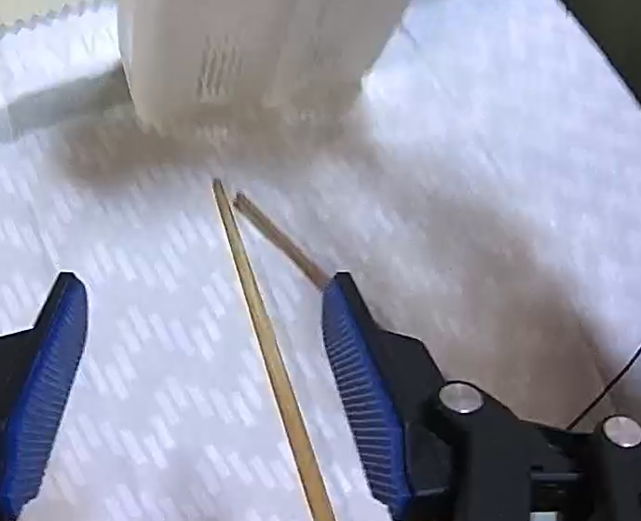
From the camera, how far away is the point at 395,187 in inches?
12.18

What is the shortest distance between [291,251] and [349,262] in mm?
31

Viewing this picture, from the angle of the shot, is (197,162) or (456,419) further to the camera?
(197,162)

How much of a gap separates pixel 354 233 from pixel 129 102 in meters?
0.14

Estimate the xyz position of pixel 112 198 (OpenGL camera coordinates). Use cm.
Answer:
(-9.9, 2.8, -26.1)

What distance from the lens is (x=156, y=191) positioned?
0.885 feet

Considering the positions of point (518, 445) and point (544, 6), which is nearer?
point (518, 445)

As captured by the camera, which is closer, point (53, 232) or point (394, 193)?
point (53, 232)

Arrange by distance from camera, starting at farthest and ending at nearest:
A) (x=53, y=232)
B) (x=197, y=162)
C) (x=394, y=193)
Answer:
(x=394, y=193) > (x=197, y=162) > (x=53, y=232)

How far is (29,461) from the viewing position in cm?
7.3

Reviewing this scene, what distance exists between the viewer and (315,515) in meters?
0.24

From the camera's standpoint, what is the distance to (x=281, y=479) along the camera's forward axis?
0.24m

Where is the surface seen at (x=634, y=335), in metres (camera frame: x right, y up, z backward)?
(0.202, -0.056, -0.326)

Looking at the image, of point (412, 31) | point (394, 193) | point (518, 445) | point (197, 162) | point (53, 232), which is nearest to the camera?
point (518, 445)

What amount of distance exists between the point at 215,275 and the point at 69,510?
127mm

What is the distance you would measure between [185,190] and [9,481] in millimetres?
222

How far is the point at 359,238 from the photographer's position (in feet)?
0.96

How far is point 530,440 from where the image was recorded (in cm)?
8.0

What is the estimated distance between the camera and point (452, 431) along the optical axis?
80 millimetres

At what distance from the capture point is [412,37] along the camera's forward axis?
355 mm

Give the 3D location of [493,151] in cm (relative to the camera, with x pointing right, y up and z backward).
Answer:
(10.8, 6.3, -34.0)

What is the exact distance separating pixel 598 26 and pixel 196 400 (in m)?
0.89

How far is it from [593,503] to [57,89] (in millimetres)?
296
